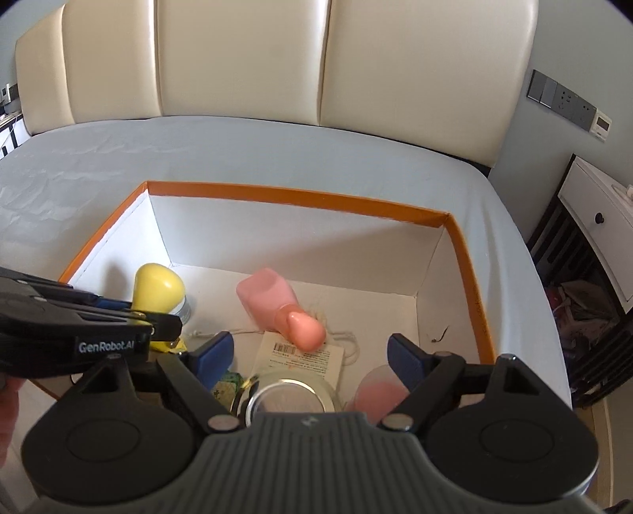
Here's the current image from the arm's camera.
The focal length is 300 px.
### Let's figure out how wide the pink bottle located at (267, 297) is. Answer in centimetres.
4.0 cm

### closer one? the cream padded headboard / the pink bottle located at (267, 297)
the pink bottle

